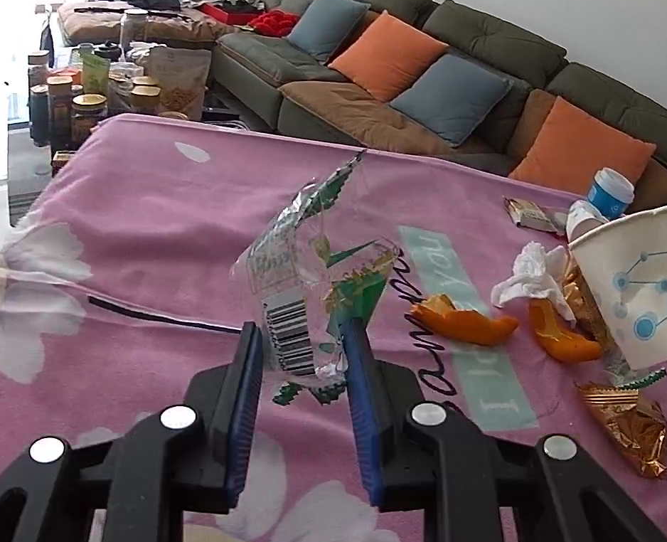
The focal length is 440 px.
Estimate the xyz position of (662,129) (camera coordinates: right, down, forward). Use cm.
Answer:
(123.2, -46.8, 121.2)

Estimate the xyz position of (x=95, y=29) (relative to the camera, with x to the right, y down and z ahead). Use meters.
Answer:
(-1.162, -1.158, 1.665)

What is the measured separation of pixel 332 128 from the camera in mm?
1520

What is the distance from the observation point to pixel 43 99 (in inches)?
36.12

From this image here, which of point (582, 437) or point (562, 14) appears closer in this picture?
point (582, 437)

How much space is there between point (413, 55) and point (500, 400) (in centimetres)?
181.9

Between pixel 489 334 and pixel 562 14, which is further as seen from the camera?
pixel 562 14

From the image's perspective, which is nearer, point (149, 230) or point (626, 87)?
point (149, 230)

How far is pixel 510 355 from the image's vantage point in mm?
294

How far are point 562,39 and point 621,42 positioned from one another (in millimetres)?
288

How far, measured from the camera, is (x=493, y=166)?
4.898 feet

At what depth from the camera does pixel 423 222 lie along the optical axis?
1.298ft

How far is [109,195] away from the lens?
290mm

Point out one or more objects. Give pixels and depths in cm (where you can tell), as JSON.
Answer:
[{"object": "clear plastic wrapper", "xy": [296, 274]}, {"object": "green sofa", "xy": [498, 37], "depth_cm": 162.0}, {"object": "pink flowered tablecloth", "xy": [153, 231], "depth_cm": 27.4}, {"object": "crumpled tissue", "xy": [530, 277], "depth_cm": 32.5}, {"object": "cluttered coffee table", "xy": [111, 89], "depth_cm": 93.7}]

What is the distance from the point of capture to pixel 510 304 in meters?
0.34

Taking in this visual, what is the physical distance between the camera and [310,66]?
1942 millimetres

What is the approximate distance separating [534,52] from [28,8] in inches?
177.43

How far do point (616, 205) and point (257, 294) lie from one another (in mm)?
521
